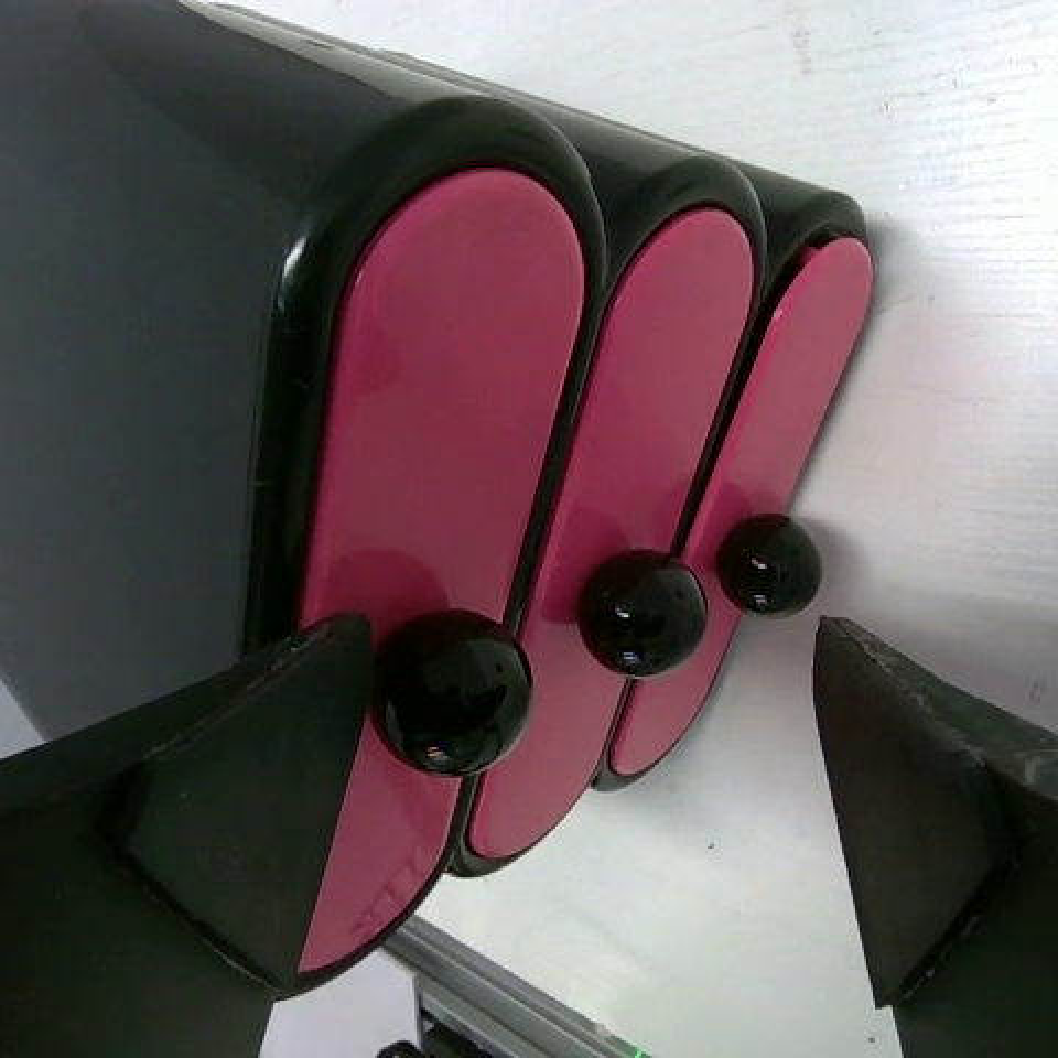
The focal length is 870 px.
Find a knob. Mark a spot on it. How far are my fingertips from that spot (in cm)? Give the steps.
Where the fingertips would meet: pixel (587, 635), depth ≈ 14.9 cm
Knob: pixel (455, 673), depth ≈ 15.4 cm
Forward = object depth − fingertip depth = 15.4 − 14.9 = 0.5 cm
Right of the fingertips ≈ -2.4 cm
Down from the fingertips ≈ 0.7 cm
Total distance = √(forward² + right² + down²) = √(0.5² + (-2.4)² + 0.7²) = 2.5 cm
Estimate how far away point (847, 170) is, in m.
0.249
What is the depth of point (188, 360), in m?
0.135
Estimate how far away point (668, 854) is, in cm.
34.1
